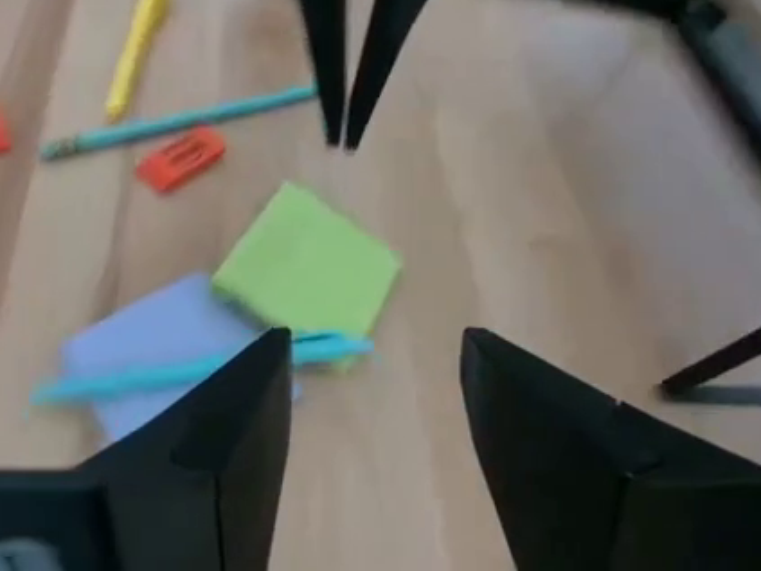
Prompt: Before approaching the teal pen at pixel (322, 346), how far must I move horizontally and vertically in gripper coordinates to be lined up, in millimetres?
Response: 9 mm to the left, then 76 mm down

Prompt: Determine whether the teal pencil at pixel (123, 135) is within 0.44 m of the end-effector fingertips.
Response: yes

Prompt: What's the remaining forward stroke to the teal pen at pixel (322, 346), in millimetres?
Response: approximately 133 mm

